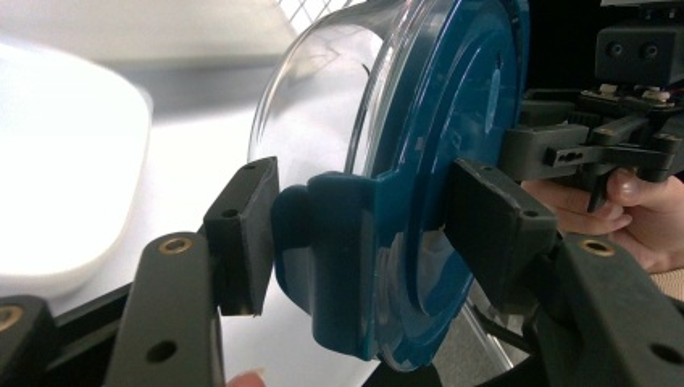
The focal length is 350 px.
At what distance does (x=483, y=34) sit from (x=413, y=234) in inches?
2.64

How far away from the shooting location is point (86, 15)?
0.242 m

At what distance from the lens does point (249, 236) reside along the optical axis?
0.261 feet

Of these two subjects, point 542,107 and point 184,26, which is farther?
point 184,26

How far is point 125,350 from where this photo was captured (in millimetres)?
50

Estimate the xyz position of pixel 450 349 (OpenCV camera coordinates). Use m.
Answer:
(0.430, 0.616, 1.381)

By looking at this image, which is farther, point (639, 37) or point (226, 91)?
point (226, 91)

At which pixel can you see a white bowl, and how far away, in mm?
(55, 162), 205 mm

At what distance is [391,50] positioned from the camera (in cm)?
9.4

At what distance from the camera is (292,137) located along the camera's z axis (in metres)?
0.128

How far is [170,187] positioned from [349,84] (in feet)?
0.591

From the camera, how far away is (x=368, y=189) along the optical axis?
0.083 metres

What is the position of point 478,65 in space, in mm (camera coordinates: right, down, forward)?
(46, -44, 118)

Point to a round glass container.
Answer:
(323, 104)

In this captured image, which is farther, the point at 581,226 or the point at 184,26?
the point at 184,26

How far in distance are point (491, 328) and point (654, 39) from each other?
145.3 centimetres

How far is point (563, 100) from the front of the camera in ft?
0.795

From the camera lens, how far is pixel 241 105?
0.310m

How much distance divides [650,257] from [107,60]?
0.406 meters
